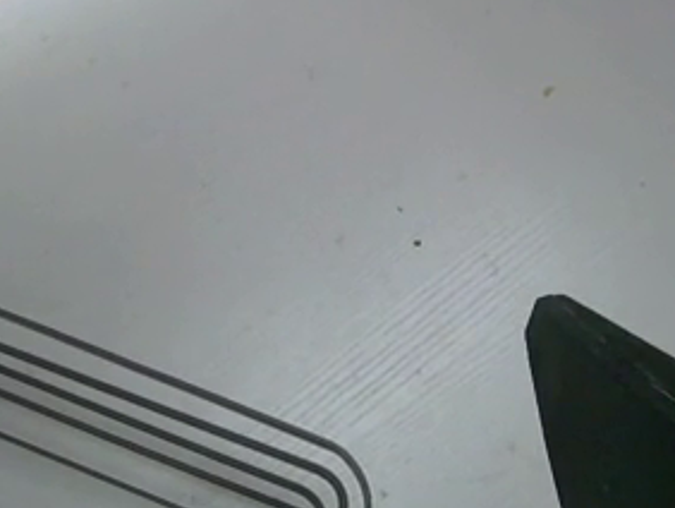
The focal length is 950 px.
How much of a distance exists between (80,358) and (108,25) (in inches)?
6.98

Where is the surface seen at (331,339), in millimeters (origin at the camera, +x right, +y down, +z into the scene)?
(-3, 38, 437)

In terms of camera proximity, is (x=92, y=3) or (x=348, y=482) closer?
(x=348, y=482)

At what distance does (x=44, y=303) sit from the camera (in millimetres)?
438

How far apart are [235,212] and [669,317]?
208 mm

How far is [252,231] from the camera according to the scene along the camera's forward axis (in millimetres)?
453

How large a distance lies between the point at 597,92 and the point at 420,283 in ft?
0.45

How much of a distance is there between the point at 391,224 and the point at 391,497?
12.5 centimetres

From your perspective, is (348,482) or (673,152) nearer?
(348,482)

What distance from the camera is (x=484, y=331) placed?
0.44m

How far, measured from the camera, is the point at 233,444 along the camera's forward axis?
42.0 centimetres

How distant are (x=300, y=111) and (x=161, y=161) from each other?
0.07 meters

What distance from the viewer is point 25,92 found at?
474mm

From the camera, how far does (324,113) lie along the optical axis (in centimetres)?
47.4

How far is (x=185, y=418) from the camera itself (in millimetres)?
419

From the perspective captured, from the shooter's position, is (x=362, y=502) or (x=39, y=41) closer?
(x=362, y=502)

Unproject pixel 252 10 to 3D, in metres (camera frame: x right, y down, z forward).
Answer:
(-0.045, -0.128, 0.492)

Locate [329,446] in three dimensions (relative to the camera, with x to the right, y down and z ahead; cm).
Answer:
(-0.4, 8.4, 42.1)

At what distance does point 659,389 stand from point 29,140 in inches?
16.28

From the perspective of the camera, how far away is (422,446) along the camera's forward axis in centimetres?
42.3

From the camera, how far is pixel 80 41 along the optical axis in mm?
484
